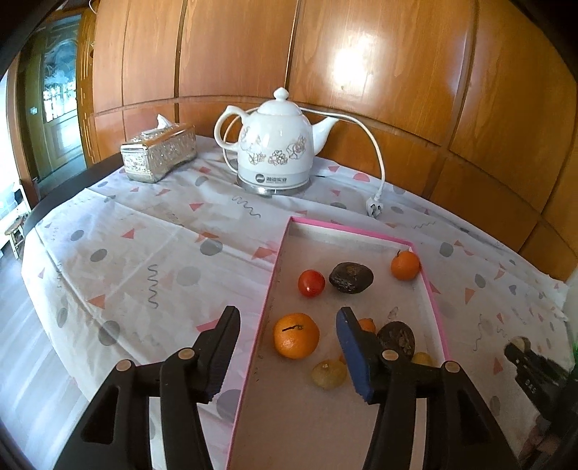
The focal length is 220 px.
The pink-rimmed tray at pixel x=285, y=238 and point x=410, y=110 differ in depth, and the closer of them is the pink-rimmed tray at pixel x=285, y=238.
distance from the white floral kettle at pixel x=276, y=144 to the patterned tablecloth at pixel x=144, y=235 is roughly 26cm
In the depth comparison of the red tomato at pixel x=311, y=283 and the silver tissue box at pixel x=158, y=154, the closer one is the red tomato.
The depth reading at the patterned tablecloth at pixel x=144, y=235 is 29cm.
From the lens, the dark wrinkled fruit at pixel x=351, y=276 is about 23cm away.
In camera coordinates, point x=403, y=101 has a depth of 34cm.
